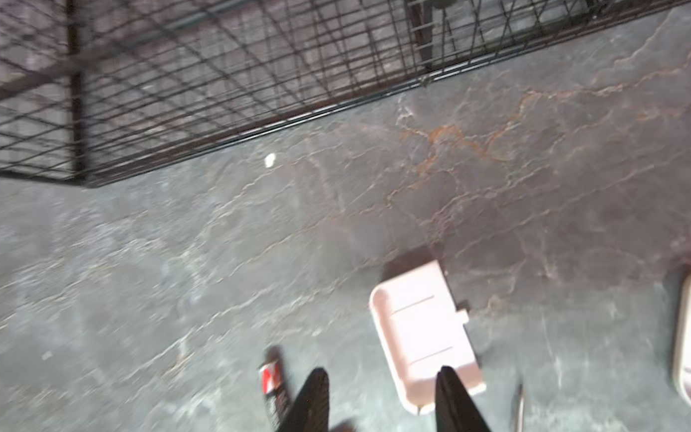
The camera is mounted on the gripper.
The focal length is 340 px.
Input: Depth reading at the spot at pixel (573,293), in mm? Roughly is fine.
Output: 147 millimeters.
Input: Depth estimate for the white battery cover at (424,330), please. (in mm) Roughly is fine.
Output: 160 millimeters.
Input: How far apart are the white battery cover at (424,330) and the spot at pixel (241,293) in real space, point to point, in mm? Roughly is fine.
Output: 99 millimeters.
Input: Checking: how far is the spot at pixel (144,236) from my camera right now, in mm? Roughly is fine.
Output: 210 millimeters.
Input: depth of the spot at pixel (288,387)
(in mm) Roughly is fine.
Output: 179 millimeters.
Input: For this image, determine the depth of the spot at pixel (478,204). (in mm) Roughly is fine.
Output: 161 millimeters.
